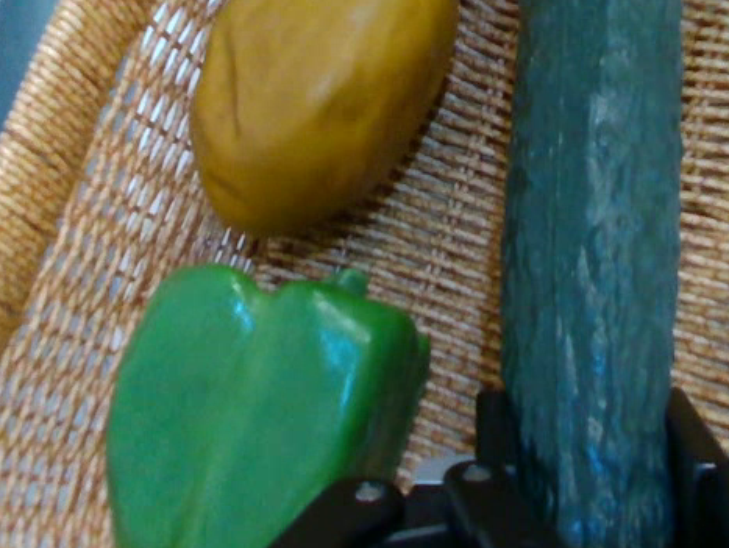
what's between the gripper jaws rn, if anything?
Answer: a dark green cucumber
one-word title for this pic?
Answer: Produce
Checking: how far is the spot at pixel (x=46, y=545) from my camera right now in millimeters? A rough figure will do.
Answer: 268
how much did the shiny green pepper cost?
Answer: Can't tell its price from the photo.
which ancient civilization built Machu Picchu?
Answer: the Inca
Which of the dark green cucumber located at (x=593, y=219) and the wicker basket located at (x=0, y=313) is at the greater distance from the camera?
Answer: wicker basket
